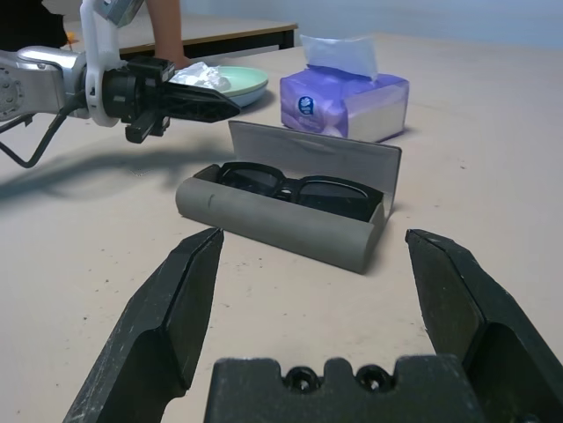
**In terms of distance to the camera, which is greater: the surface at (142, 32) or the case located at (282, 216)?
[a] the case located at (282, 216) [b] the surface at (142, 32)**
[b] the surface at (142, 32)

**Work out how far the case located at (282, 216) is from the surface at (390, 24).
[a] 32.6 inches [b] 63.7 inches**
[b] 63.7 inches

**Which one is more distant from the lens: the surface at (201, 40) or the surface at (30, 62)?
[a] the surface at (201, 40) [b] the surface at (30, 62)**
[a] the surface at (201, 40)

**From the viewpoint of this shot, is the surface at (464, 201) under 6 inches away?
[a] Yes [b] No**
[b] No

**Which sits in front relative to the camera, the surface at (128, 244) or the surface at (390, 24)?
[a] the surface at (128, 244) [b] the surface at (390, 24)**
[a] the surface at (128, 244)

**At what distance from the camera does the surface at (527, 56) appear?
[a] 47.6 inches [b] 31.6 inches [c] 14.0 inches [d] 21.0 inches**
[b] 31.6 inches

